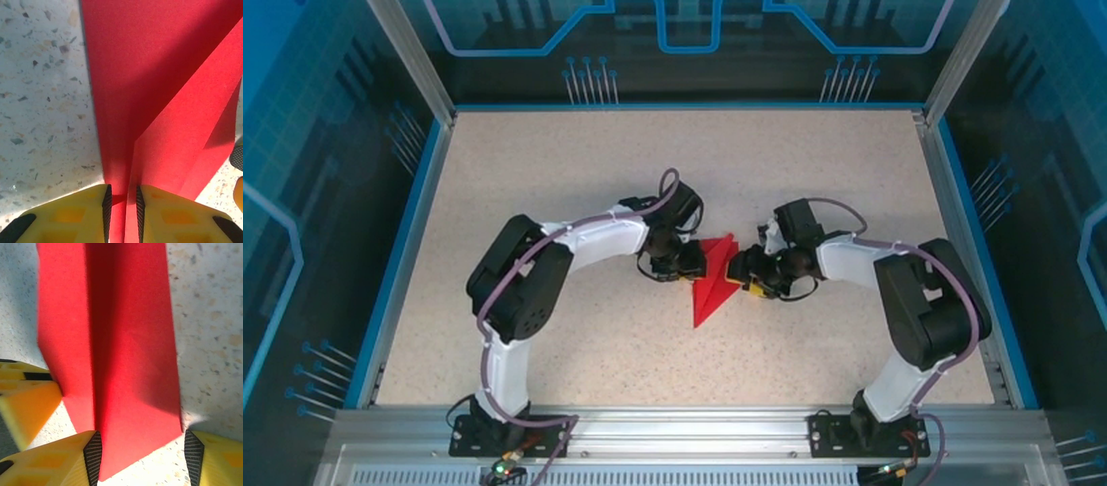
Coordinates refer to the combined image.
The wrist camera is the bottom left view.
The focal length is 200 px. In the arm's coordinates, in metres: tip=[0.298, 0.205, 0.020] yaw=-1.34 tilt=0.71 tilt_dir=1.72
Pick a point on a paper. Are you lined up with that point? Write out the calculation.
Paper: pixel (124, 344)
Going straight down, the gripper lands at: (159, 426)
Gap right in the picture ≈ -0.019 m
Gap up in the picture ≈ 0.040 m
Picture right, in the arm's axes = (cos(yaw), sin(yaw)) = (cos(-1.34), sin(-1.34)) = (0.229, -0.973)
Picture up, in the arm's axes = (-sin(yaw), cos(yaw)) = (0.973, 0.229)
Move = gap right × picture right + gap up × picture up = -0.019 × (0.229, -0.973) + 0.040 × (0.973, 0.229) = (0.035, 0.028) m
Target = tip + move = (0.298, 0.205) + (0.035, 0.028) = (0.333, 0.233) m
Distance to move = √(0.035² + 0.028²) = 0.045 m
Lined up (within 0.02 m)? 0.045 ≥ 0.02, so no
